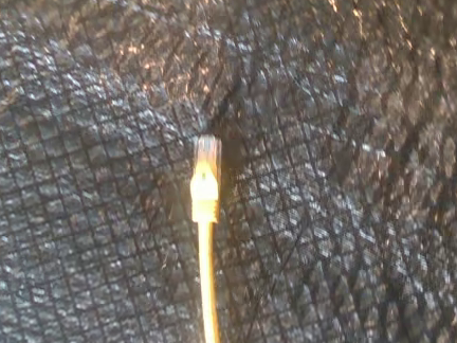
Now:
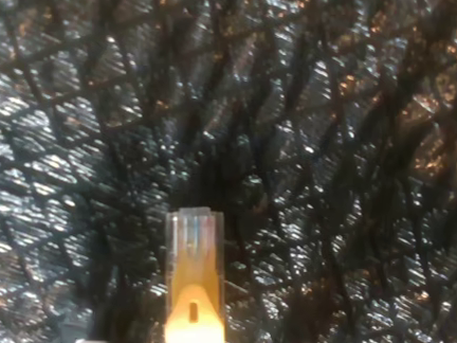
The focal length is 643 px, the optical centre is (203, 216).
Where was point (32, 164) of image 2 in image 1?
[138, 114]
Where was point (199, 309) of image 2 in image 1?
[206, 175]
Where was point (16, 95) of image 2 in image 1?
[135, 84]
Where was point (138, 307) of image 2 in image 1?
[180, 187]
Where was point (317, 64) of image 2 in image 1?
[260, 73]
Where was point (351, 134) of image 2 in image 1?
[277, 104]
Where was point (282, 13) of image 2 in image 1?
[245, 51]
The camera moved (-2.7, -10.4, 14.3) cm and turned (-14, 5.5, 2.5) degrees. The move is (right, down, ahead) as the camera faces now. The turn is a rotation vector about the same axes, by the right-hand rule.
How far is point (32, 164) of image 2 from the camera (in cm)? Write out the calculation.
In image 1: (138, 114)
Lens distortion: small
Without the rotation = (138, 114) rotated by (14, -5.5, -2.5) degrees = (59, -55)
Parallax in y = -55 − 164 = -219 px
Pixels from centre = -55 − 216 = -271 px
Depth = (focal length × move down − pixels from centre × move ahead) ÷ parallax = (643 × (-10.4) − (-271) × 14.3) ÷ (-219) = (-6687.2 − (-3875.3)) ÷ (-219) = -2811.9 ÷ (-219) = 12.8 cm
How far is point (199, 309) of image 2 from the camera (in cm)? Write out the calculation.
In image 1: (206, 175)
Lens distortion: small
Without the rotation = (206, 175) rotated by (14, -5.5, -2.5) degrees = (137, 12)
Parallax in y = 12 − 309 = -297 px
Pixels from centre = 12 − 216 = -204 px
Depth = (focal length × move down − pixels from centre × move ahead) ÷ parallax = (643 × (-10.4) − (-204) × 14.3) ÷ (-297) = (-6687.2 − (-2917.2)) ÷ (-297) = -3770 ÷ (-297) = 12.7 cm
